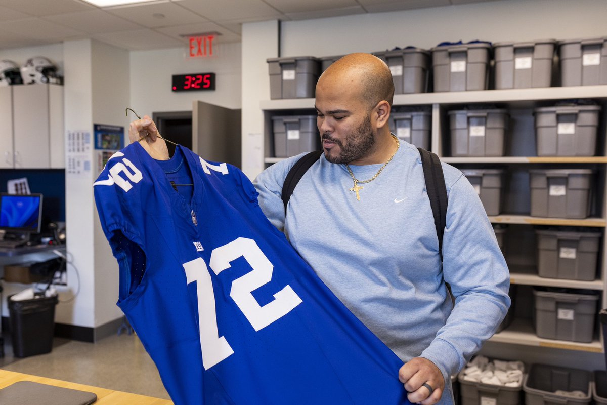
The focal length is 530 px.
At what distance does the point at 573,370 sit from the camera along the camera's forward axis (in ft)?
11.0

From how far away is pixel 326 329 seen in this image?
4.53 ft

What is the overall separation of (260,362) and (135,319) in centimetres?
35

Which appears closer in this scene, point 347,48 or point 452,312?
point 452,312

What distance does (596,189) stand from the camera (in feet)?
10.7

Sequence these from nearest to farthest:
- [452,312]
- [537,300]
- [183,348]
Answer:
[183,348], [452,312], [537,300]

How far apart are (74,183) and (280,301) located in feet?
13.5

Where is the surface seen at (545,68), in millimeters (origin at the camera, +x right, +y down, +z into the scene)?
(1374, -763, 2990)

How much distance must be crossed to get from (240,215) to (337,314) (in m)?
0.39

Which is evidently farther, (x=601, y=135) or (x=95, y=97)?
(x=95, y=97)

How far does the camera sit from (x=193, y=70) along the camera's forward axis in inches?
203

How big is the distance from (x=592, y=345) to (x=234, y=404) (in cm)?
248

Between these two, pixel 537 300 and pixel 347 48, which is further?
pixel 347 48

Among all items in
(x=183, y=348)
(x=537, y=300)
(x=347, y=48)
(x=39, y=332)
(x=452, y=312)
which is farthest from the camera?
(x=39, y=332)

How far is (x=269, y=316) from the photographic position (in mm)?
1390

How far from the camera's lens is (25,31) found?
457 centimetres

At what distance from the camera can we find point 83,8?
3.86 metres

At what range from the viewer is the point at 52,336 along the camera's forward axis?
472 cm

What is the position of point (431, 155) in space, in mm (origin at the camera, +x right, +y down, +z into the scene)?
(369, -135, 1517)

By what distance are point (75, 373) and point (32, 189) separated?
7.18ft

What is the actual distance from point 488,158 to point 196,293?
231 cm

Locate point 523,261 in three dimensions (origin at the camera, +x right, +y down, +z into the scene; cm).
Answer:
(146, 39, 349)

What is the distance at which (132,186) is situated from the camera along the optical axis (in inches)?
46.9
